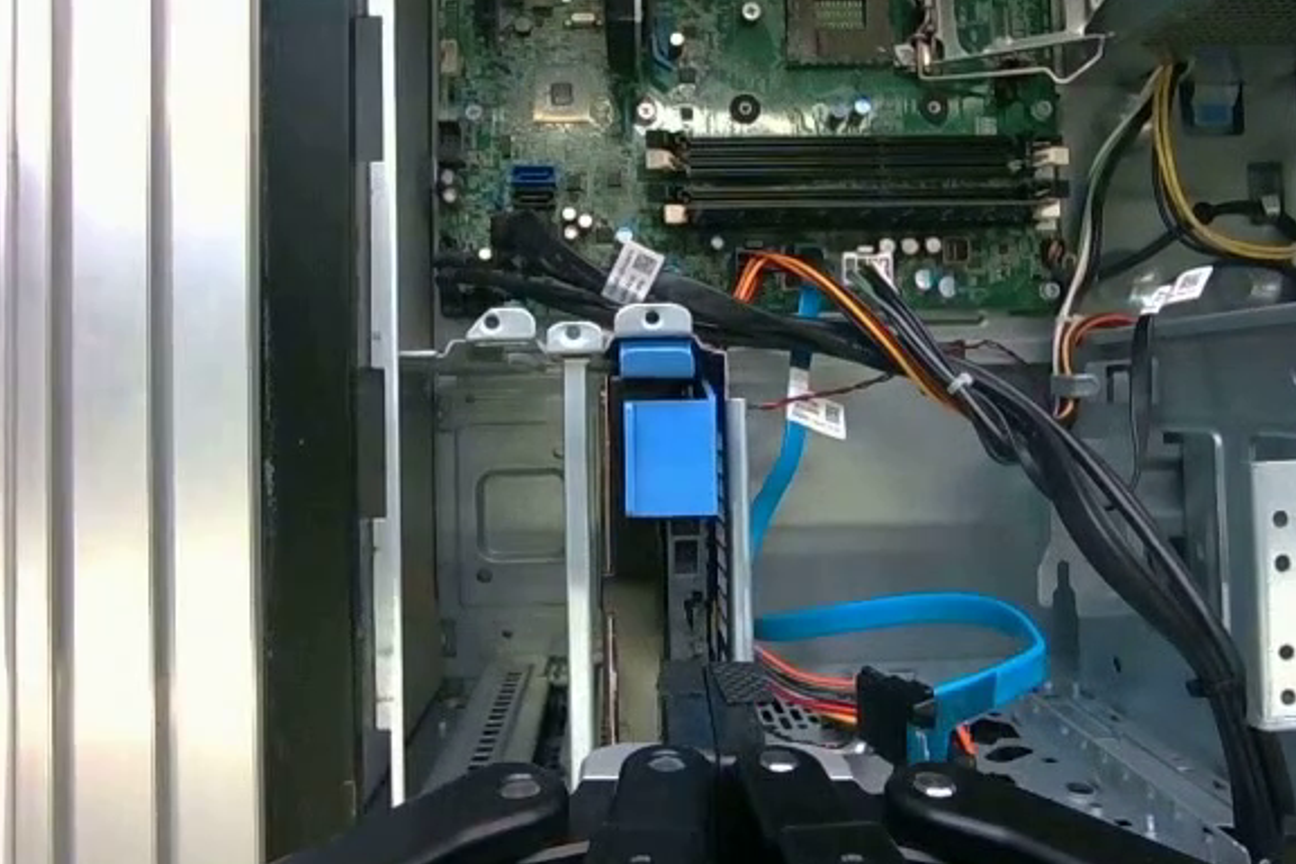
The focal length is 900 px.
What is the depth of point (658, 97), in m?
0.347
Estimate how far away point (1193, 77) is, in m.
0.355
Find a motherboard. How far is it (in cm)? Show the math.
Position in the image: (691, 46)
Edge pixels: (439, 61), (1038, 61)
Size in the image = 1038 - 439 = 599 px
Physical size: about 23.1 cm
Depth = focal length * physical size / size in the image = 900 * 23.1 / 599 = 34.7 cm
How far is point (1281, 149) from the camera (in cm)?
36.5
